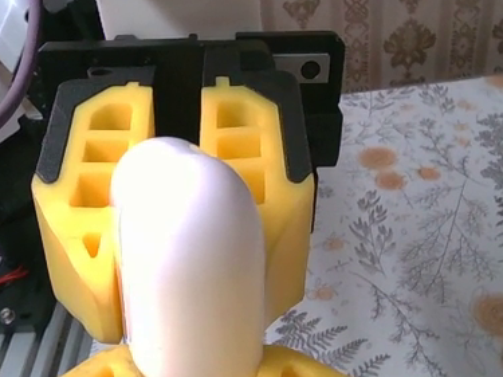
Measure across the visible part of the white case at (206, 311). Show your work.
True span: about 2.2 cm
Endpoints: (124, 319), (264, 306)
Span in the image = sqrt((264 - 124)^2 + (319 - 306)^2) = 141 px
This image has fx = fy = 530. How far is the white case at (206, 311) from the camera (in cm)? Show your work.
Depth = focal length * true span / span in the image = 530 * 2.2 / 141 = 8.3 cm
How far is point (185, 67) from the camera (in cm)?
16.0
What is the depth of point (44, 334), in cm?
45.9
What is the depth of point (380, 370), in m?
0.37
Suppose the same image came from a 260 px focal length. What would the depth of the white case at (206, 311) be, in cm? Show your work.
Depth = focal length * true span / span in the image = 260 * 2.2 / 141 = 4.1 cm
